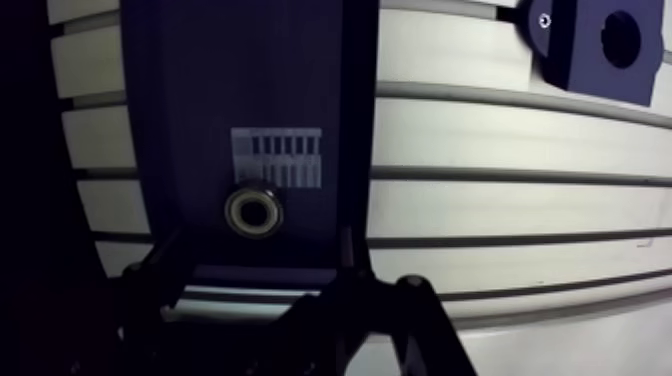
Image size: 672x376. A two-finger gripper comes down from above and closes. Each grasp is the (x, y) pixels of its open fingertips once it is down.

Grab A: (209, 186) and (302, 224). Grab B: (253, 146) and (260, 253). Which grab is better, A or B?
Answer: A

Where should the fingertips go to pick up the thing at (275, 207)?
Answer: [[211, 189], [300, 222]]

